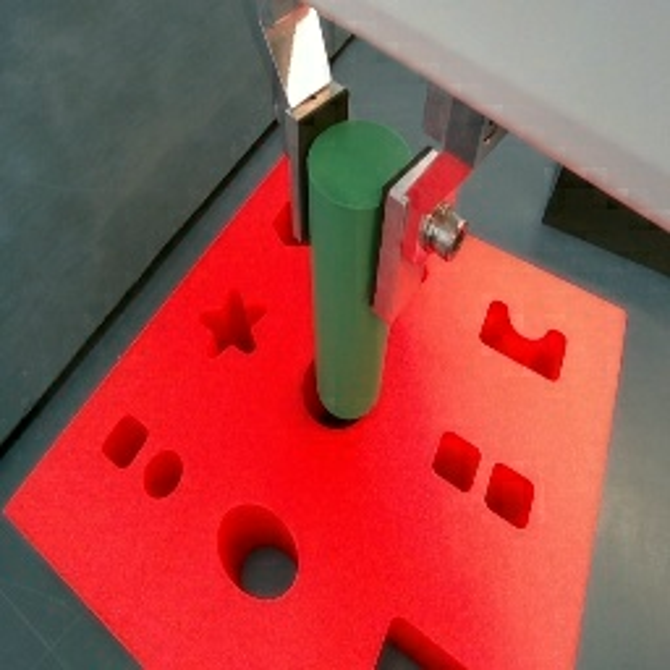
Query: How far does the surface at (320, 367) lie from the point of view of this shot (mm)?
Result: 178 millimetres
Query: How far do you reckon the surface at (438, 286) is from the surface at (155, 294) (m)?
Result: 0.204 metres
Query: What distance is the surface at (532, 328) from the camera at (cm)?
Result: 22.0 centimetres
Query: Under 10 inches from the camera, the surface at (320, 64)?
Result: yep
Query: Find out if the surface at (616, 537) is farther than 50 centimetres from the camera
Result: nope
